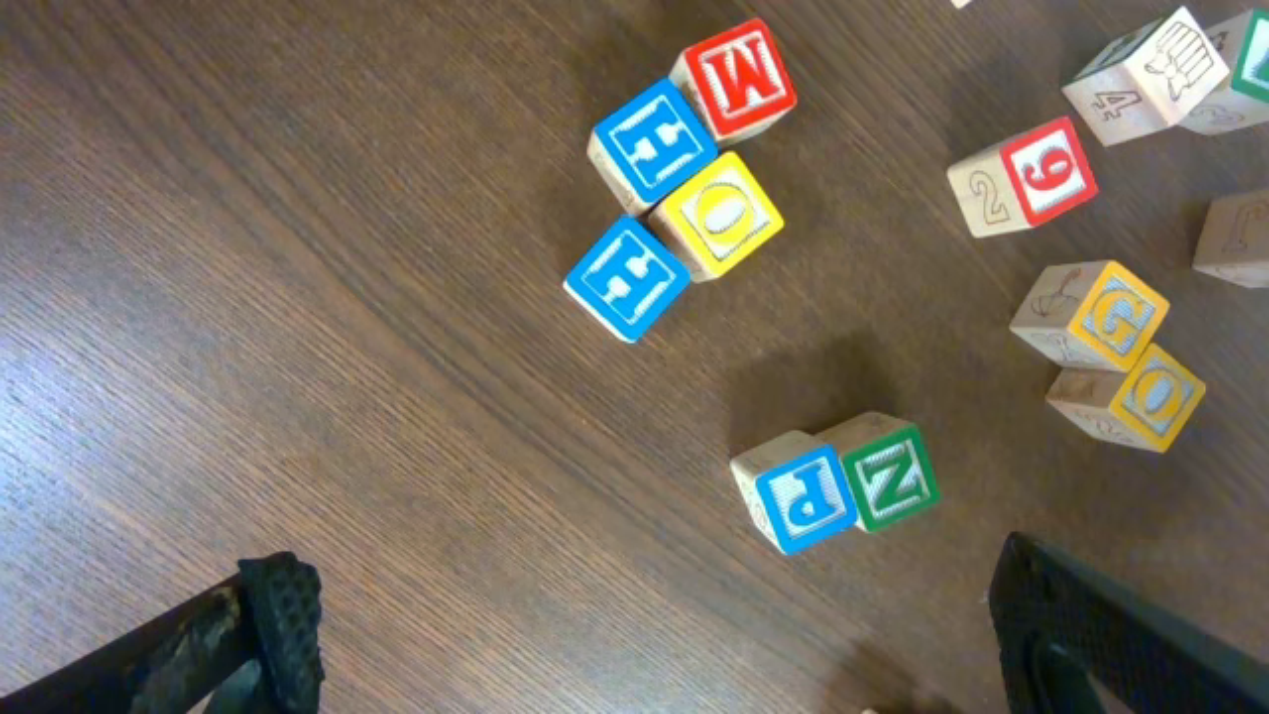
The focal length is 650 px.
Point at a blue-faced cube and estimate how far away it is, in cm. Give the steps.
Position in the image: (627, 280)
Edges: (592, 247), (662, 312)
Apparent size = sqrt((662 - 592)^2 + (312 - 247)^2) = 96 px
True size: about 3.0 cm
Distance from the camera = focal length * true size / apparent size = 650 * 3.0 / 96 = 20.3 cm
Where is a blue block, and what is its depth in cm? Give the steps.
Position in the image: (804, 488)
Edges: (767, 516), (846, 484)
Apparent size = sqrt((846 - 767)^2 + (516 - 484)^2) = 85 px
True size: about 2.9 cm
Distance from the camera = focal length * true size / apparent size = 650 * 2.9 / 85 = 22.2 cm
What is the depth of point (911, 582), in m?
0.257
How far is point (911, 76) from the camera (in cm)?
24.6
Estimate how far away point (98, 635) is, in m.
0.218
